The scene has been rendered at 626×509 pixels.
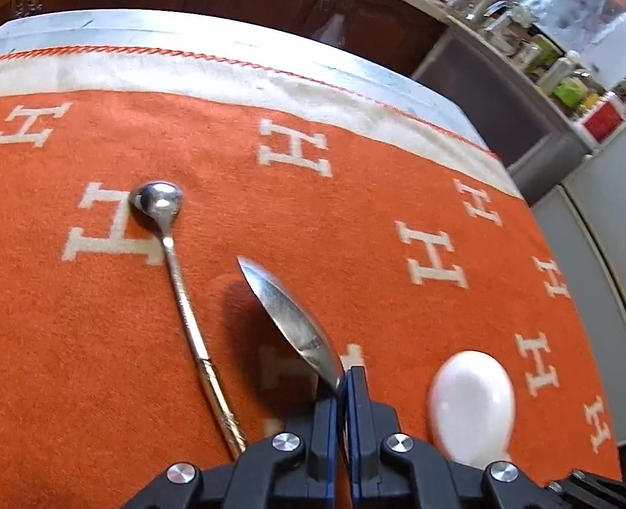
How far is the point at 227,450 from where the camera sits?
9.8 centimetres

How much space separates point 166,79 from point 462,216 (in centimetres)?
24.6

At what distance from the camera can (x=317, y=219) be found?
0.578 feet

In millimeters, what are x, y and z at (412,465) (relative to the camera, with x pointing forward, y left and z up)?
(63, -23, -48)

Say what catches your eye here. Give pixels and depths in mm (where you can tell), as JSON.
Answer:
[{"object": "large steel spoon", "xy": [293, 324], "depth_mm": 105}, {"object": "small steel spoon", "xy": [184, 300], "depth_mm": 121}, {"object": "orange cloth", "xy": [37, 359]}]

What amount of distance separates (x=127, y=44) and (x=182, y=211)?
0.21 meters

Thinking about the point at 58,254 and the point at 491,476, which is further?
the point at 58,254

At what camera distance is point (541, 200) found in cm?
61.2

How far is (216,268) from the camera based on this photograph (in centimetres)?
13.7

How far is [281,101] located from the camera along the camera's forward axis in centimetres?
23.1

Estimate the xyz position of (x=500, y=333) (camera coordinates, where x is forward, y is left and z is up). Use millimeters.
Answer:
(188, -121, -49)

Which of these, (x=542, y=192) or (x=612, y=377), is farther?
(x=542, y=192)

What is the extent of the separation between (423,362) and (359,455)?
0.09 m

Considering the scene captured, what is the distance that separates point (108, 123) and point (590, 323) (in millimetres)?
744

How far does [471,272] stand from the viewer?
0.21 m

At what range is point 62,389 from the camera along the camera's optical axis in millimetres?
85

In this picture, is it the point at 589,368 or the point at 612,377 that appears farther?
the point at 612,377

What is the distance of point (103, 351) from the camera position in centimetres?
9.9
